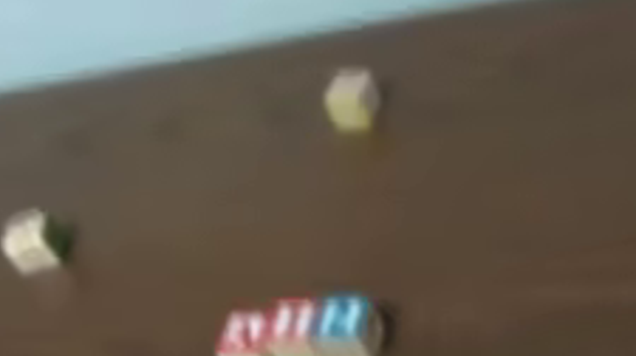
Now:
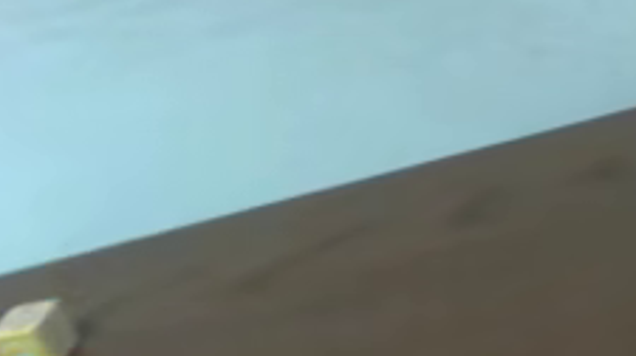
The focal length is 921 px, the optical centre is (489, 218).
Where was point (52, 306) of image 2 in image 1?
[366, 78]
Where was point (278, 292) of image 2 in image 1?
[532, 85]
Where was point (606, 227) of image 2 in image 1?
out of view
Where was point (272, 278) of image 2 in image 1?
[527, 71]
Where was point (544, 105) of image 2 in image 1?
out of view
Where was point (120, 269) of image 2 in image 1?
[403, 45]
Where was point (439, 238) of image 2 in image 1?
out of view
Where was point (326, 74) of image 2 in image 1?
out of view
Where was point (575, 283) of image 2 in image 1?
out of view
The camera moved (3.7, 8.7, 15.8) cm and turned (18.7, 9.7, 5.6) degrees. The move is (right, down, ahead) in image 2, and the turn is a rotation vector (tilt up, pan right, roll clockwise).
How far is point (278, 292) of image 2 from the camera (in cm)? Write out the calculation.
Same point in image 1: (532, 85)
Lens distortion: small
Corrected for the turn = (532, 85) rotated by (-18.7, -9.7, -5.6) degrees = (376, 393)
Shift in y = 393 - 292 = 101 px
Pixels from centre = 393 - 218 = 175 px
Depth = (focal length * move down - pixels from centre * move ahead) / shift = (921 * 8.7 - 175 * 15.8) / 101 = (8012.7 - 2765) / 101 = 5247.7 / 101 = 52.0 cm
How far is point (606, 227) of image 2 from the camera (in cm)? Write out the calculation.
Same point in image 1: out of view, so can't triangulate
Depth ~ 50.3 cm
